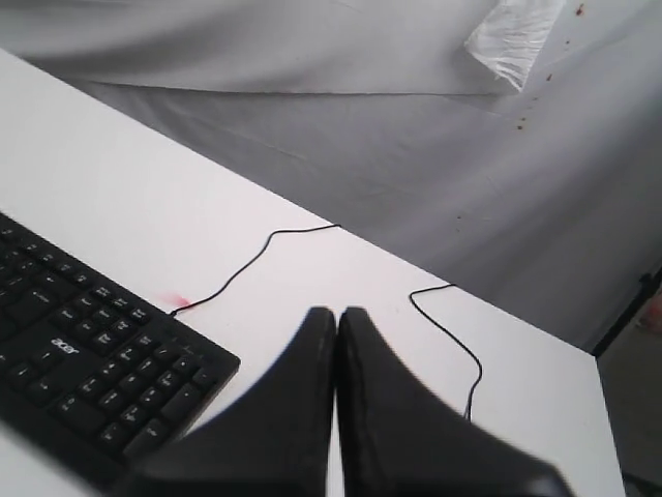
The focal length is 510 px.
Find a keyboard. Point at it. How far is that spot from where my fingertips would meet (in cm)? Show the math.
Where the fingertips would meet: pixel (336, 370), depth ≈ 12.0 cm
Keyboard: pixel (107, 378), depth ≈ 37.6 cm
Ahead = object depth - fingertip depth = 37.6 - 12.0 = 25.6 cm
Right of the fingertips ≈ -16.5 cm
Down from the fingertips ≈ 7.7 cm
Straight-line distance = √(ahead² + right² + down²) = √(25.6² + (-16.5)² + 7.7²) = 31.4 cm
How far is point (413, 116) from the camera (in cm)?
118.7
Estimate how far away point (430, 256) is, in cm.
131.7
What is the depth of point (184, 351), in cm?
42.2
